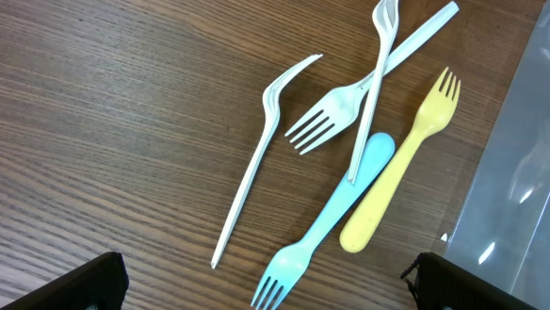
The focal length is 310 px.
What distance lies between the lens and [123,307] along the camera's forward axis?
0.213 meters

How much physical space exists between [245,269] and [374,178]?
0.117 m

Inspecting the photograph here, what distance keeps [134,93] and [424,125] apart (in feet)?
0.694

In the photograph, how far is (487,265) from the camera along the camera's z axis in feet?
0.805

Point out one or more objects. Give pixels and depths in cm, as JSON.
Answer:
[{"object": "yellow fork", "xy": [399, 163], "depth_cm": 23.1}, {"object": "blue fork", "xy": [324, 225], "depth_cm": 22.2}]

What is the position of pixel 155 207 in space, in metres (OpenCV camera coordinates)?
(-0.085, 0.037, 0.215)

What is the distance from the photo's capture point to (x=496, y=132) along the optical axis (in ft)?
0.802

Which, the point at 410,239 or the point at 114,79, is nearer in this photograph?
the point at 114,79

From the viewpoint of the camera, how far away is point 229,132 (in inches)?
8.67

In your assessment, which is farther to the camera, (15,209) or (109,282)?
(15,209)

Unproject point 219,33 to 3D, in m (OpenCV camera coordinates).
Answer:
(-0.039, -0.087, 0.219)

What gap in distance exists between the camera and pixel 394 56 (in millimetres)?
229

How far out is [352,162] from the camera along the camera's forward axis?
0.725 feet

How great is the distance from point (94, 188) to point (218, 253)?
3.86 inches

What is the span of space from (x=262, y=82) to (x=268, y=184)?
0.243 feet

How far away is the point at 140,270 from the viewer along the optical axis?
8.44 inches

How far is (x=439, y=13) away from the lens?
0.771 ft

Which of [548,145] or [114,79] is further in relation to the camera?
[548,145]
